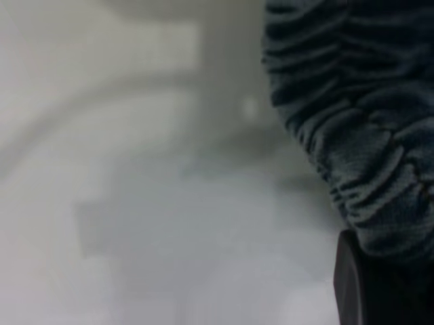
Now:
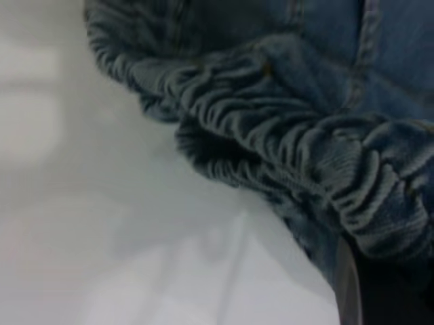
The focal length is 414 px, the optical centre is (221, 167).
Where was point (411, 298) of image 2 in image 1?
on the gripper
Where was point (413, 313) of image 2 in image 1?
on the gripper
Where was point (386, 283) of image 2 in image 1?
on the gripper
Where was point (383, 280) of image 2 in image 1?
on the gripper
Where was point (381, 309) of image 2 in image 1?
on the gripper
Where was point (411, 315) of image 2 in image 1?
on the gripper
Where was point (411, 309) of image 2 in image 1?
on the gripper
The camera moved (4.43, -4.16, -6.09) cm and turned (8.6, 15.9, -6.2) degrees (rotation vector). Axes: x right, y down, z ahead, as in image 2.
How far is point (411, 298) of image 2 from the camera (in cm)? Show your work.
In image 1: it moves with the camera, so can't triangulate
Depth by eye ≈ 8.7 cm
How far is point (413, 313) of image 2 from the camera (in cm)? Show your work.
In image 1: it moves with the camera, so can't triangulate
Depth by eye ≈ 8.0 cm
